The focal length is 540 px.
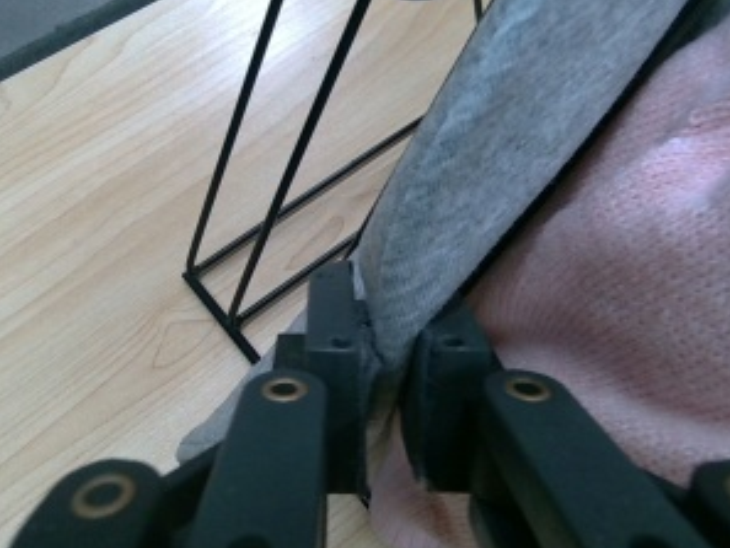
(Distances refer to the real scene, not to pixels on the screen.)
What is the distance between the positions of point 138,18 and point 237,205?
14.7 cm

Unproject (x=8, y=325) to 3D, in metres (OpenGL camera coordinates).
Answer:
(-0.147, -0.021, -0.207)

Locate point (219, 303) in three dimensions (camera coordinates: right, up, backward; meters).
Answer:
(-0.062, -0.012, -0.221)

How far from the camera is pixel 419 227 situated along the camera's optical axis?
0.085 metres

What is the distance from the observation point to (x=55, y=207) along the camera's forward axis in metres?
0.235

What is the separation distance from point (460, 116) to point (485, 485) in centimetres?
5.3

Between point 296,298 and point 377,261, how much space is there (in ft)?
0.461

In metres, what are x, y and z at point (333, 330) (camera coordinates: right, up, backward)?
(-0.005, -0.009, -0.082)

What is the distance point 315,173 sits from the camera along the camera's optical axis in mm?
258

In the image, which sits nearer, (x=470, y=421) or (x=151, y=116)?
(x=470, y=421)

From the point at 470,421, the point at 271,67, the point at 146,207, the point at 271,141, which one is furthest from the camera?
the point at 271,67

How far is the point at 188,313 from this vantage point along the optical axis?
0.712 feet

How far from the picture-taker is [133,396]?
199mm

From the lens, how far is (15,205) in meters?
0.234

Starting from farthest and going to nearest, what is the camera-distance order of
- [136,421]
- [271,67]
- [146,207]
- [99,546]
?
[271,67] → [146,207] → [136,421] → [99,546]

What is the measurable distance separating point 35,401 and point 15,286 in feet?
0.176

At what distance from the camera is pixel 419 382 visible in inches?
3.31

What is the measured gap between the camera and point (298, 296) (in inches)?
8.92

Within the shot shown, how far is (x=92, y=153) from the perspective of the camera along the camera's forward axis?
0.251 metres

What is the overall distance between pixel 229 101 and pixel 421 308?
224 mm

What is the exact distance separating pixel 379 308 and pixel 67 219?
7.91 inches

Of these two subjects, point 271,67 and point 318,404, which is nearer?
point 318,404

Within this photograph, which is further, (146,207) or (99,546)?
(146,207)
